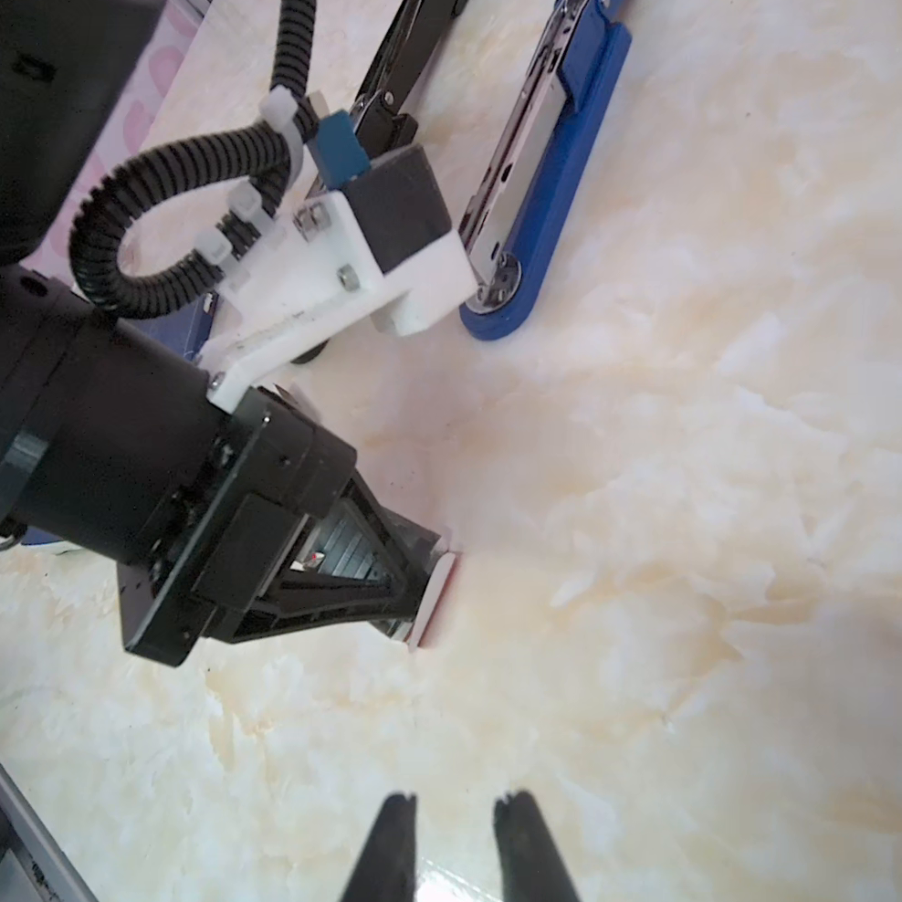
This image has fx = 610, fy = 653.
**To avoid crossing, the arm entering from the image's left edge should take which object, the blue stapler at (x=561, y=144) or the black stapler at (x=424, y=12)?
a) the black stapler b) the blue stapler**
a

**Which way, rightward or leftward in the camera's view, must the black stapler at (x=424, y=12) be slid to knock into the blue stapler at (x=561, y=144)?
a) leftward b) rightward**
b

